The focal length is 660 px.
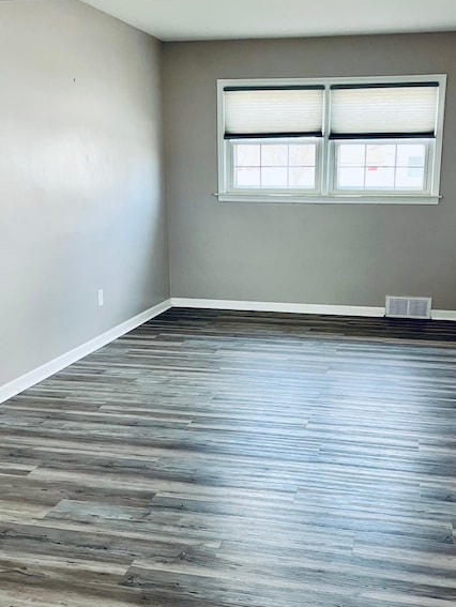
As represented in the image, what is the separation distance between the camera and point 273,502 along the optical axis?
2876 millimetres

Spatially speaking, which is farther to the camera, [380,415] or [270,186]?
[270,186]

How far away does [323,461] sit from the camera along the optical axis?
3261mm

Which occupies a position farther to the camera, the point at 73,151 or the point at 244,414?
the point at 73,151

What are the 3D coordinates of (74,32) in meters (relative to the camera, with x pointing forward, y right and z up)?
(4.87, -1.10, 1.94)

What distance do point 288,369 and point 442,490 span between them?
75.7 inches

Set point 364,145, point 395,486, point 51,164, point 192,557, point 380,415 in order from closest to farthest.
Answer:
point 192,557 → point 395,486 → point 380,415 → point 51,164 → point 364,145

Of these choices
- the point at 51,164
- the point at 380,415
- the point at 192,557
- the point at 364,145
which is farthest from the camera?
the point at 364,145

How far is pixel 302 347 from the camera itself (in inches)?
212

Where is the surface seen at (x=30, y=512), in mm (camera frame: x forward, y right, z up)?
(2846, -842, -892)

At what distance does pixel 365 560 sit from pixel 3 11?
12.0 feet

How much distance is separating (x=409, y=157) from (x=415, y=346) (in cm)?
191

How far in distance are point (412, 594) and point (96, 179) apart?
4040 mm

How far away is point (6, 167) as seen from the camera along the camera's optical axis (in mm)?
4185

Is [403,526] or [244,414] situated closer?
[403,526]

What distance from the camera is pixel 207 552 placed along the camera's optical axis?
2513mm

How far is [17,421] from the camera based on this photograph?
12.6ft

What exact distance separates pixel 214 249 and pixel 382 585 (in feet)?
15.8

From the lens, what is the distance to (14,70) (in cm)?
421

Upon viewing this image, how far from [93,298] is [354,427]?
100 inches

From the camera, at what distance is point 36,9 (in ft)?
14.5

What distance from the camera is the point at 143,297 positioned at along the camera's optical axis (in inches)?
249

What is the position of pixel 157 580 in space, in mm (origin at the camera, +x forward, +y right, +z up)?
(2353, -250, -990)
